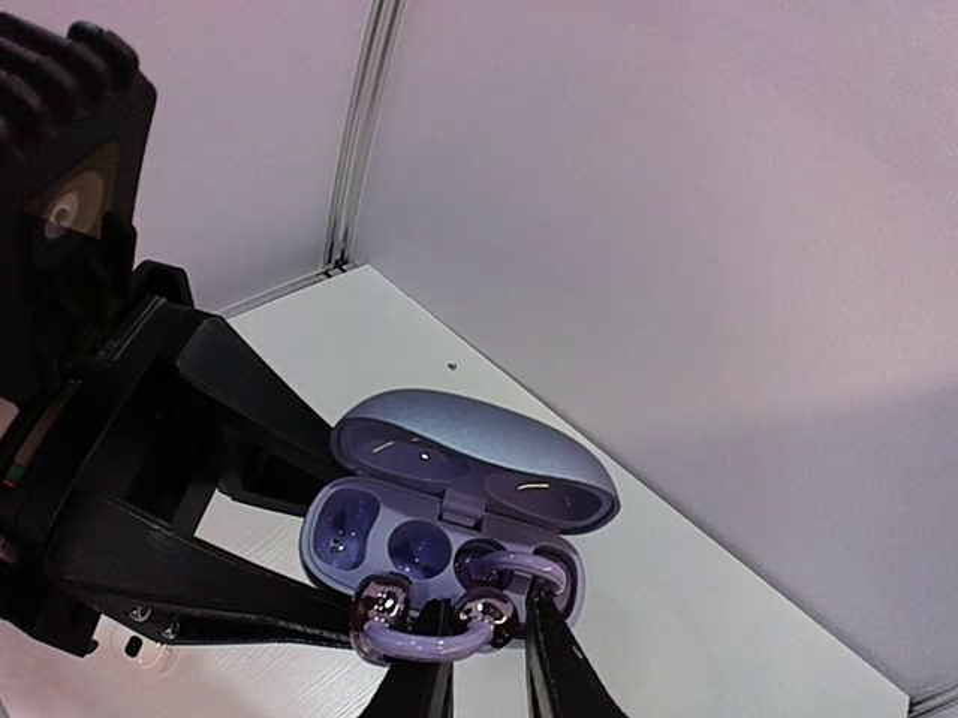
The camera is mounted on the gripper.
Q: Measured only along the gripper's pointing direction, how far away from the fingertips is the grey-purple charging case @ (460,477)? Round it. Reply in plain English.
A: Moving straight along its axis, the tool tip reaches the level of the grey-purple charging case @ (460,477) after 2 cm.
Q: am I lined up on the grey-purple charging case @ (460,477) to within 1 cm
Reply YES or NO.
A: NO
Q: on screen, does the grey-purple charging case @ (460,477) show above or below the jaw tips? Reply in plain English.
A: In the photo, the grey-purple charging case @ (460,477) is above the jaw tips.
